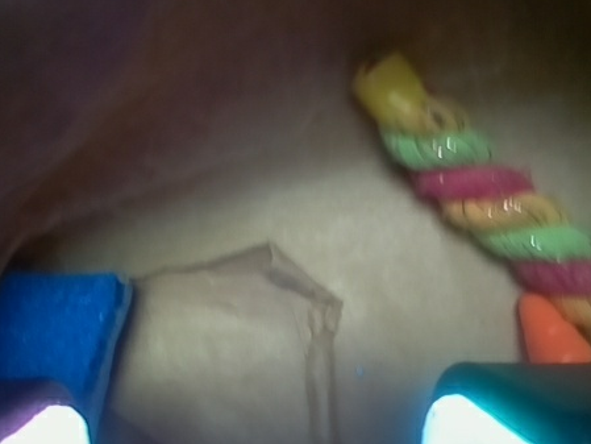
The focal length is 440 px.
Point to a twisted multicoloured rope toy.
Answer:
(508, 216)

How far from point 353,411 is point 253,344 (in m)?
0.03

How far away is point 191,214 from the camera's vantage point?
117 millimetres

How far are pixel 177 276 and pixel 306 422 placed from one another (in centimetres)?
5.0

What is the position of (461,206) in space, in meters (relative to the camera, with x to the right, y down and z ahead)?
(0.040, -0.004, 0.109)

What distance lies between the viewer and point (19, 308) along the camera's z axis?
9.7cm

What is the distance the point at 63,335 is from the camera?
0.09 meters

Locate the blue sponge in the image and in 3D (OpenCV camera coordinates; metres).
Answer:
(54,322), at (-0.057, 0.023, 0.095)

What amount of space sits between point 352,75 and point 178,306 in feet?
0.24

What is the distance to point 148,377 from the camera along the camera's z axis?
0.11 metres

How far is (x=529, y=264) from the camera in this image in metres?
0.10

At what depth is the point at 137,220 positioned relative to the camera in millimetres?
116

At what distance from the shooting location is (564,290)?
4.00 inches

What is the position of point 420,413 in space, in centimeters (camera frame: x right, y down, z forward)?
(3.0, 4.6, 10.4)

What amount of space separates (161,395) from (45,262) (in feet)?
0.16

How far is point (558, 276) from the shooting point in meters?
0.10
